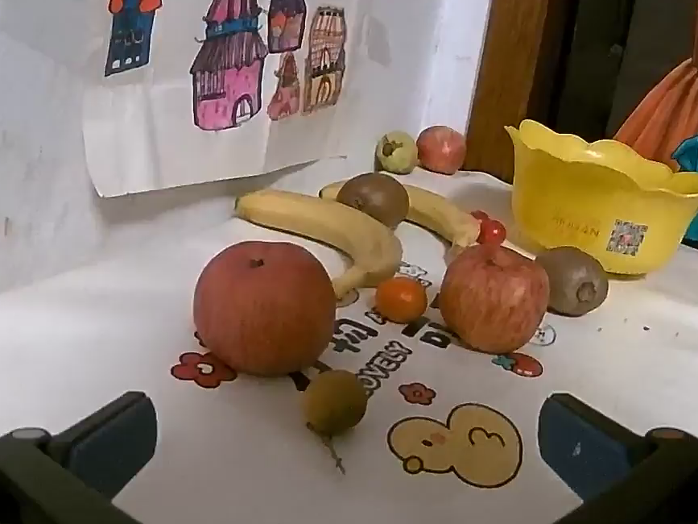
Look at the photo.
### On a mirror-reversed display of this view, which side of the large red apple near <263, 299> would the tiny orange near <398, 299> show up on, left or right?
left

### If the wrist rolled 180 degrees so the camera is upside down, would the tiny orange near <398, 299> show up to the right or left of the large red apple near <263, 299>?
left

